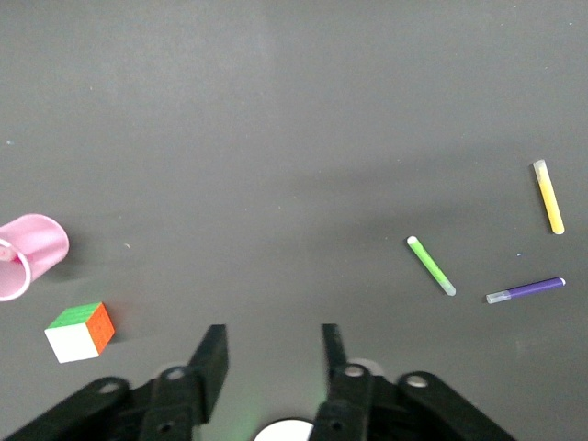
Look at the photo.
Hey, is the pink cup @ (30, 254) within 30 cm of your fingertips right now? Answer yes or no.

no

